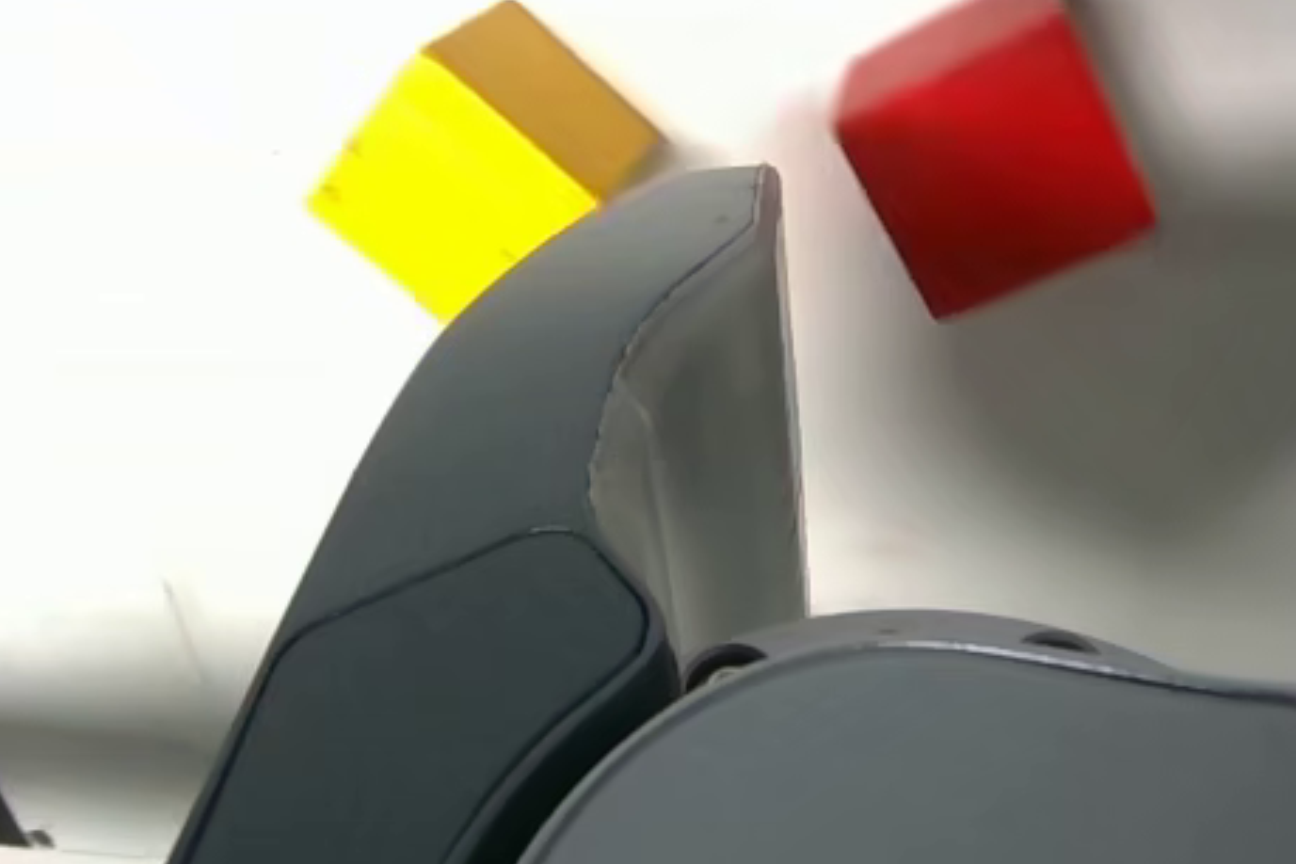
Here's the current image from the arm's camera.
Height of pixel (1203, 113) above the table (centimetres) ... 0.0
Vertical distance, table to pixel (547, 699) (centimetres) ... 16.3
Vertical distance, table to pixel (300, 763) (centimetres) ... 16.7
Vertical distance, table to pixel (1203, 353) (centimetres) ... 0.0
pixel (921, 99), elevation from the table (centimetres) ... 3.9
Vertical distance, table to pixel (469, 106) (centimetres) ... 3.9
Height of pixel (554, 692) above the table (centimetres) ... 16.2
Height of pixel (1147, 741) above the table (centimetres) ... 16.6
